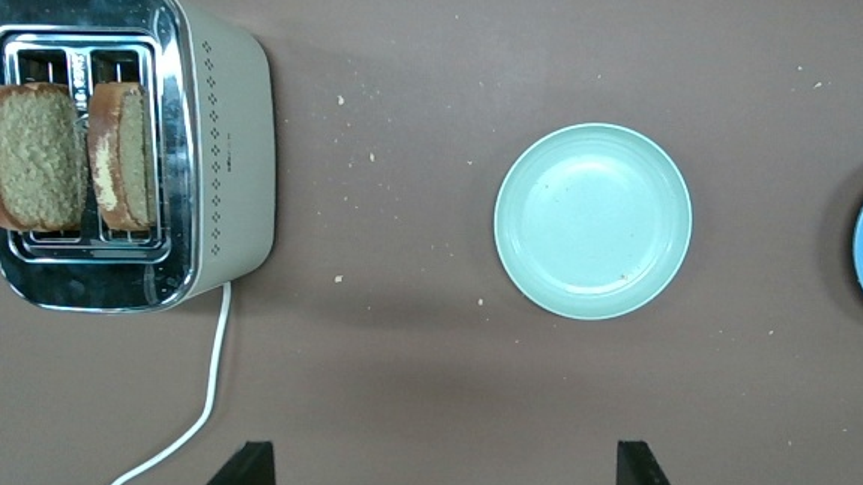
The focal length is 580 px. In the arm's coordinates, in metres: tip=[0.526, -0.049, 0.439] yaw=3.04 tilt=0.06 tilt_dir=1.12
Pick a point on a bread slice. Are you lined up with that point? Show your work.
Bread slice: pixel (41, 138)
Going straight down, the gripper lands at: (483, 231)
Gap right in the picture ≈ -0.309 m
Gap up in the picture ≈ 0.099 m
Picture right, in the arm's axes = (cos(yaw), sin(yaw)) = (cos(3.04), sin(3.04)) = (-0.995, 0.101)
Picture up, in the arm's axes = (-sin(yaw), cos(yaw)) = (-0.101, -0.995)
Move = gap right · picture right + gap up · picture up = -0.309 · (-0.995, 0.101) + 0.099 · (-0.101, -0.995) = (0.297, -0.130) m
Target = tip + move = (0.526, -0.049) + (0.297, -0.130) = (0.823, -0.179) m
Distance to move = √(0.297² + (-0.130)²) = 0.324 m
Lined up (within 0.02 m)? 0.324 ≥ 0.02, so no
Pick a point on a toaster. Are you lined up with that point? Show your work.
Toaster: pixel (84, 26)
Going straight down, the gripper lands at: (483, 231)
Gap right in the picture ≈ -0.273 m
Gap up in the picture ≈ 0.177 m
Picture right, in the arm's axes = (cos(yaw), sin(yaw)) = (cos(3.04), sin(3.04)) = (-0.995, 0.101)
Picture up, in the arm's axes = (-sin(yaw), cos(yaw)) = (-0.101, -0.995)
Move = gap right · picture right + gap up · picture up = -0.273 · (-0.995, 0.101) + 0.177 · (-0.101, -0.995) = (0.254, -0.204) m
Target = tip + move = (0.526, -0.049) + (0.254, -0.204) = (0.780, -0.253) m
Distance to move = √(0.254² + (-0.204)²) = 0.326 m
Lined up (within 0.02 m)? 0.326 ≥ 0.02, so no
